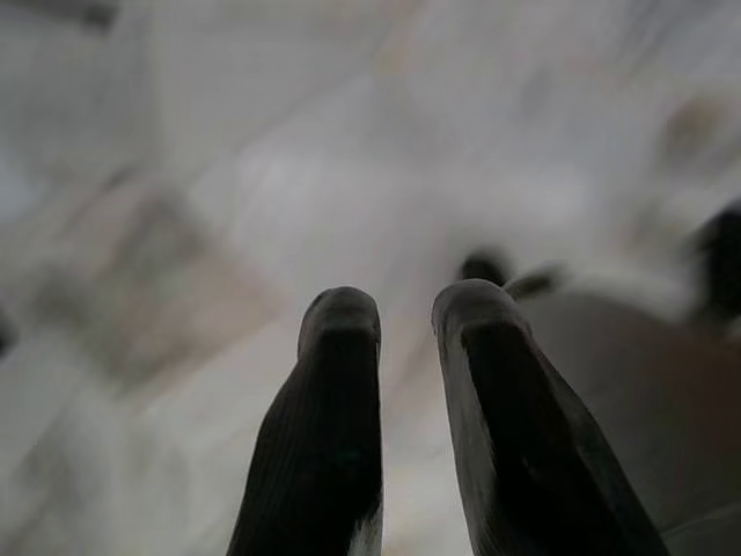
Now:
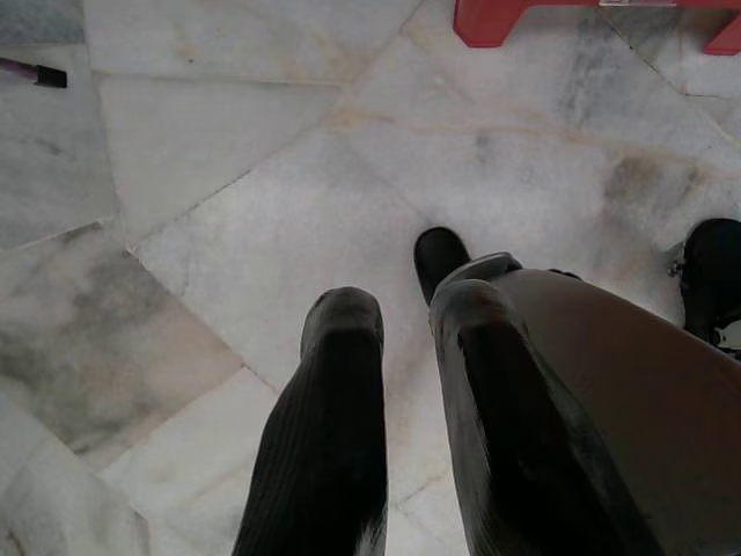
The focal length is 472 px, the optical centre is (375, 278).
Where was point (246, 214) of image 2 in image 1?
[289, 157]
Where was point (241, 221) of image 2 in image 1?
[285, 164]
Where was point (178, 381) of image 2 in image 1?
[218, 323]
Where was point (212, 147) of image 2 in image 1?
[258, 88]
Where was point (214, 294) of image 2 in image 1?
[256, 237]
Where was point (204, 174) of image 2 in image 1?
[250, 115]
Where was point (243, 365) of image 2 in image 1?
[282, 309]
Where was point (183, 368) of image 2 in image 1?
[223, 311]
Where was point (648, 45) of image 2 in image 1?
out of view
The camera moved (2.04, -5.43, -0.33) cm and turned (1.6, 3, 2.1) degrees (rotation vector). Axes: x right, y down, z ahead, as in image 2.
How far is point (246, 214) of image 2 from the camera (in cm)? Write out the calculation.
Match in image 1: (289, 157)
Lens distortion: small
Corrected for the turn = (289, 157) rotated by (-1.6, -3, -2.1) degrees = (260, 173)
Parallax in y = 173 − 214 = -41 px
Pixels from centre = 173 − 278 = -105 px
Depth = (focal length × move down − pixels from centre × move ahead) ÷ parallax = (472 × (-5.43) − (-105) × (-0.33)) ÷ (-41) = (-2562.96 − 34.65) ÷ (-41) = -2597.61 ÷ (-41) = 63.4 cm
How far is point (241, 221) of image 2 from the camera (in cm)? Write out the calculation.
Match in image 1: (285, 164)
Lens distortion: small
Corrected for the turn = (285, 164) rotated by (-1.6, -3, -2.1) degrees = (256, 180)
Parallax in y = 180 − 221 = -41 px
Pixels from centre = 180 − 278 = -98 px
Depth = (focal length × move down − pixels from centre × move ahead) ÷ parallax = (472 × (-5.43) − (-98) × (-0.33)) ÷ (-41) = (-2562.96 − 32.34) ÷ (-41) = -2595.3 ÷ (-41) = 63.3 cm
